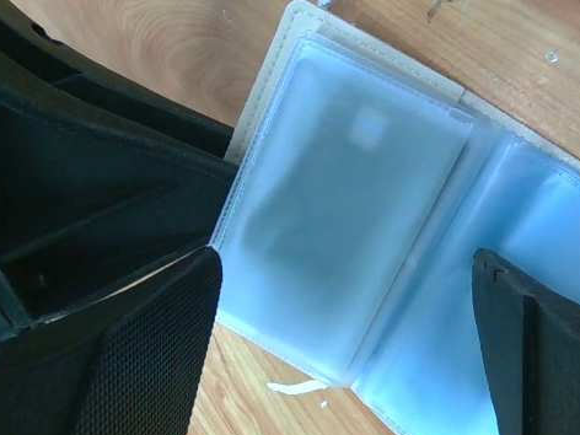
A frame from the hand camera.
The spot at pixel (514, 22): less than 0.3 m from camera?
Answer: yep
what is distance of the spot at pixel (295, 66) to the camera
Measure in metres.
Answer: About 0.150 m from the camera.
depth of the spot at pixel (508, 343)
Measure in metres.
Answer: About 0.107 m.
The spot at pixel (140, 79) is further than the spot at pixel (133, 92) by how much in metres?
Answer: by 0.080 m
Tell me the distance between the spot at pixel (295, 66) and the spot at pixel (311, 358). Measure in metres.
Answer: 0.090 m or so.
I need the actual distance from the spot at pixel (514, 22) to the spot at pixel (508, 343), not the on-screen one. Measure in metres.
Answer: About 0.088 m.
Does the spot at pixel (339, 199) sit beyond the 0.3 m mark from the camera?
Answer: nope
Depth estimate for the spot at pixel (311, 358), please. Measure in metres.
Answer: 0.170 m, roughly.
